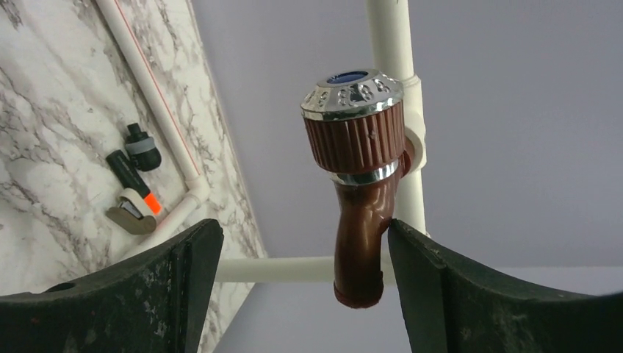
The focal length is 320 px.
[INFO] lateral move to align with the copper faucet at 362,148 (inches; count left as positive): -0.9
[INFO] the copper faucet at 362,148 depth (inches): 4.3
